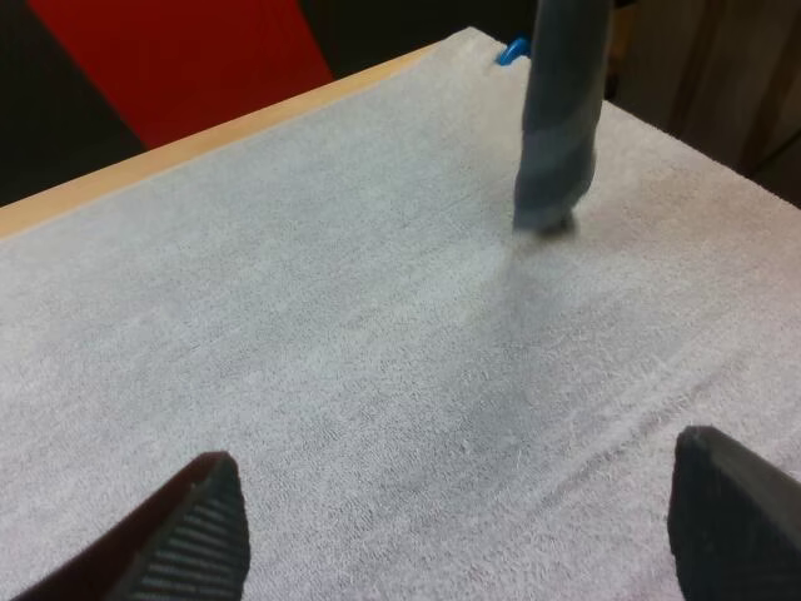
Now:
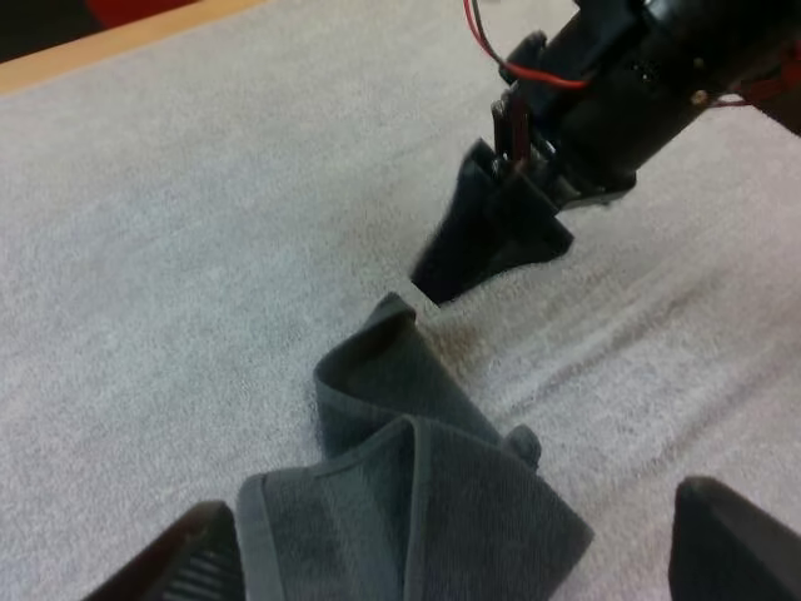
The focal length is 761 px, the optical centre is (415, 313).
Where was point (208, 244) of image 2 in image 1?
[245, 350]
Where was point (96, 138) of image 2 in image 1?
[139, 254]
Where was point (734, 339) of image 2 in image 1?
[760, 421]
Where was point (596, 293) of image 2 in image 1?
[620, 380]
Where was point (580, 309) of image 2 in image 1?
[605, 397]
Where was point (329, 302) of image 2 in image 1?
[362, 401]
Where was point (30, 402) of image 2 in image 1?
[81, 513]
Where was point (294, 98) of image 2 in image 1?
[322, 205]
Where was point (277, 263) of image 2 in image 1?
[310, 365]
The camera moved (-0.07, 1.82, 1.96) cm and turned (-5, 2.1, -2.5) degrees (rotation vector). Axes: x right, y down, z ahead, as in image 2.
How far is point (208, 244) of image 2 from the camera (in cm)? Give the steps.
Match in image 1: (245, 350)
Lens distortion: small
With the camera's turn undone = (245, 350) rotated by (5, -2.1, 2.5) degrees = (215, 275)
Shift in y = 275 − 244 = 31 px
Pixels from centre = 275 − 313 = -38 px
Depth = (focal length × move down − pixels from centre × move ahead) ÷ shift = (761 × 1.82 − (-38) × 1.96) ÷ 31 = (1385.02 − (-74.48)) ÷ 31 = 1459.5 ÷ 31 = 47.1 cm
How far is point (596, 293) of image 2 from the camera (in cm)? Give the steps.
Match in image 1: (620, 380)
Lens distortion: small
With the camera's turn undone = (620, 380) rotated by (5, -2.1, 2.5) degrees = (588, 321)
Shift in y = 321 − 293 = 28 px
Pixels from centre = 321 − 313 = 8 px
Depth = (focal length × move down − pixels from centre × move ahead) ÷ shift = (761 × 1.82 − 8 × 1.96) ÷ 28 = (1385.02 − 15.68) ÷ 28 = 1369.34 ÷ 28 = 48.9 cm
